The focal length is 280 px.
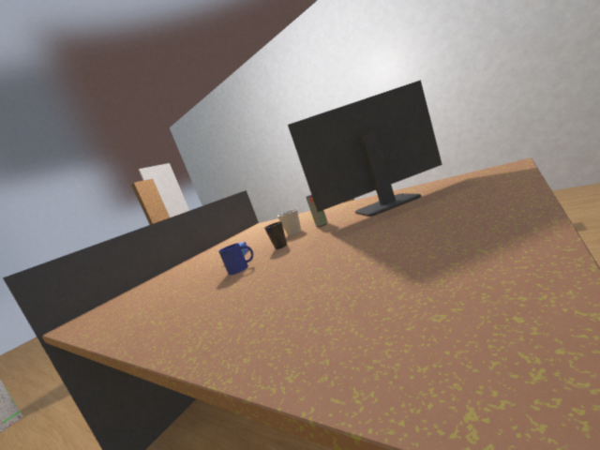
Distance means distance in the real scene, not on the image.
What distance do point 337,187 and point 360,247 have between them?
0.38 meters

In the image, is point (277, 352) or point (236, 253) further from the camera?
point (236, 253)

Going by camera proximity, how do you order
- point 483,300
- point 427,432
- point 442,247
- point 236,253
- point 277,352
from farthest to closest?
point 236,253 → point 442,247 → point 277,352 → point 483,300 → point 427,432

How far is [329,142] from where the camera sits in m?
1.04

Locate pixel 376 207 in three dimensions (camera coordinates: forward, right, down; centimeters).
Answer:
(109.1, 29.3, -6.6)

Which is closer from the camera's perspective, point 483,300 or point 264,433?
point 483,300

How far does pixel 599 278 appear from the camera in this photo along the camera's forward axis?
0.34 metres

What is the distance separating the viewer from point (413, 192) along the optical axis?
1.17m

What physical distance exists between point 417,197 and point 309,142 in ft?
1.44

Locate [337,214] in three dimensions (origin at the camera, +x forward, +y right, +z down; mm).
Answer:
(1290, 168, -49)

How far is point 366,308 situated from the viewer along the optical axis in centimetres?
45.3

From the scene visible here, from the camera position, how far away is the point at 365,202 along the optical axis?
131.7 centimetres

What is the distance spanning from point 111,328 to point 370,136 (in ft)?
3.39

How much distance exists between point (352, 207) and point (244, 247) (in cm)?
59.4

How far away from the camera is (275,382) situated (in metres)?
0.36

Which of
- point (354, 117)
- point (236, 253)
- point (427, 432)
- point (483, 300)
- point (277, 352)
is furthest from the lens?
point (354, 117)

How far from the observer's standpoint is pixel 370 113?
1052mm

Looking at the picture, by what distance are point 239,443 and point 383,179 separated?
3.721 ft

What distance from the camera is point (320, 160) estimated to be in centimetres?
104.1

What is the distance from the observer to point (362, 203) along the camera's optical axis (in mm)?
1318

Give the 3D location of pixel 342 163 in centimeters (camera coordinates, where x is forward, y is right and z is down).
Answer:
(105.7, 15.8, -22.8)

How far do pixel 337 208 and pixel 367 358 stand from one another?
3.668ft
